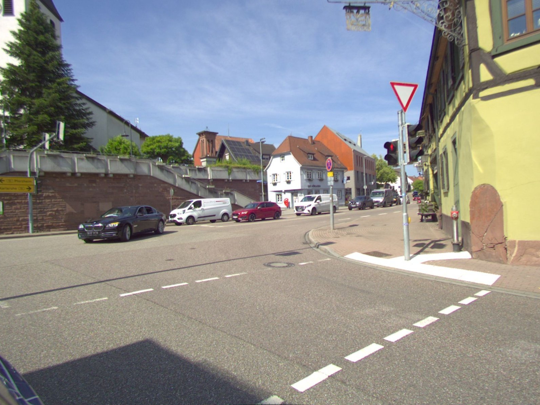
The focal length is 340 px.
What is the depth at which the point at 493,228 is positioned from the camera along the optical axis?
7.33m

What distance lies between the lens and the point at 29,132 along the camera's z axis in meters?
26.8

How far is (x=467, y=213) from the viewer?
9.00 metres

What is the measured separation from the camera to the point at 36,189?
71.2ft

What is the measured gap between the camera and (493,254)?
737 centimetres

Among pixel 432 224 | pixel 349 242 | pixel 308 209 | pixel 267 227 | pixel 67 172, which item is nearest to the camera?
pixel 349 242

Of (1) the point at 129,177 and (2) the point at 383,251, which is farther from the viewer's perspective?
(1) the point at 129,177

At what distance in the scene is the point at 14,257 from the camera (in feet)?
35.5

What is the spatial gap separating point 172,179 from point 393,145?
24.1m

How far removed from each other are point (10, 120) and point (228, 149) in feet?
103

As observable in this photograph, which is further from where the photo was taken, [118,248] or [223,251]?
[118,248]

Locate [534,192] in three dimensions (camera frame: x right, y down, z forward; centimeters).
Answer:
(528, -20, 672)

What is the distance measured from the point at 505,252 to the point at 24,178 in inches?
986

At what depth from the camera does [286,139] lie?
48239mm

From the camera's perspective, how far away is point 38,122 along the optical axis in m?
27.4

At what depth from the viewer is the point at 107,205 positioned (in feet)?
83.3

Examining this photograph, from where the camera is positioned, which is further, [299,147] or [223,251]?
[299,147]

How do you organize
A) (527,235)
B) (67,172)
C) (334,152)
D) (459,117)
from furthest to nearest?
(334,152)
(67,172)
(459,117)
(527,235)

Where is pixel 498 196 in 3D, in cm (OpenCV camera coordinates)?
(488, -12, 718)

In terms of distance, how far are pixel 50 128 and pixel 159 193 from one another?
10900 mm

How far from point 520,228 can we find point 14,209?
2606 centimetres

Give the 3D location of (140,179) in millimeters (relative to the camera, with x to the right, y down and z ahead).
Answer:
(-10626, -1816, 27707)

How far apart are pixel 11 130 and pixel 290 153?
3047 cm
